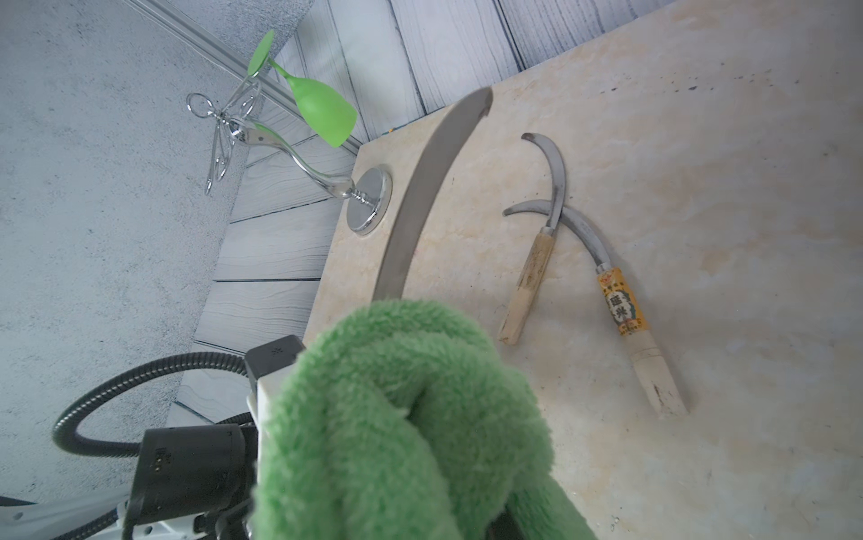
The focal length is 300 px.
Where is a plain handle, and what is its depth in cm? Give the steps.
Position in the image: (544, 242)
Endpoints: (505, 343), (547, 234)
Apparent size = sqrt((547 - 505)**2 + (343 - 234)**2) = 117 px
Real size ~ 12.6 cm
Distance = focal length * real size / apparent size = 300 * 12.6 / 117 = 32.3 cm
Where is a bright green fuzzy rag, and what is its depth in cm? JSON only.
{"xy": [384, 372], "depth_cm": 6.4}
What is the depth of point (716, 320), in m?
0.242
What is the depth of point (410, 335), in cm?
7.0
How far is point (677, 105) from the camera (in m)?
0.301
